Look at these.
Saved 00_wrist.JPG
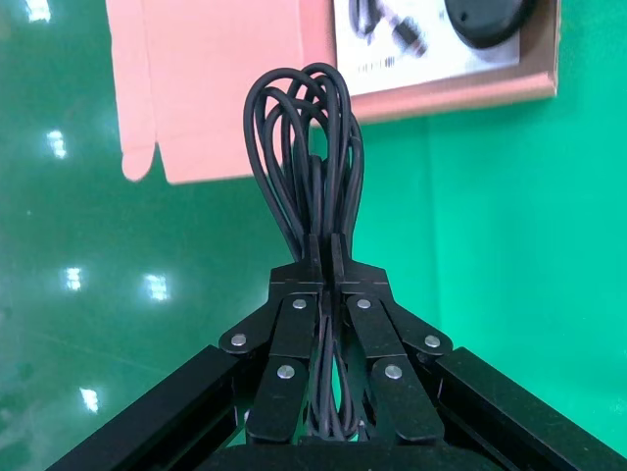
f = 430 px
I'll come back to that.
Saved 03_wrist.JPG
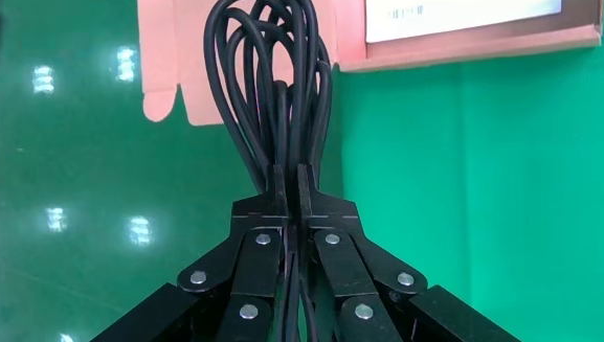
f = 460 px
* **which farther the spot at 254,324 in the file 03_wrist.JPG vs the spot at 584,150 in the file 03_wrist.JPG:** the spot at 584,150 in the file 03_wrist.JPG
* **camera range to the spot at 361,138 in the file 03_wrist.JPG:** 16.6 inches
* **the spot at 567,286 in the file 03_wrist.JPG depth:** 13.9 inches
